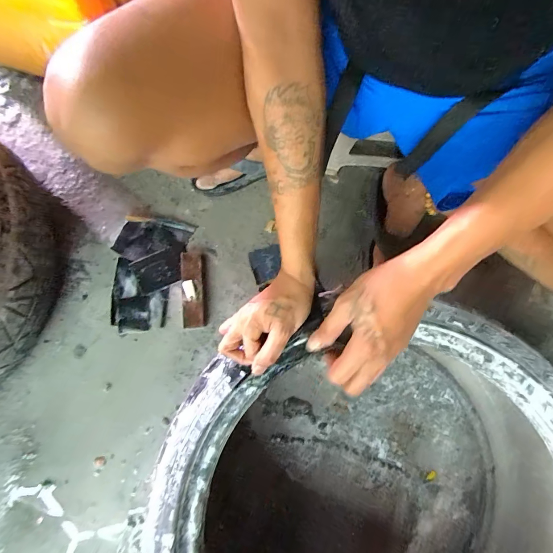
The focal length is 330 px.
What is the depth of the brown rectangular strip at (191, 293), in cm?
65.0
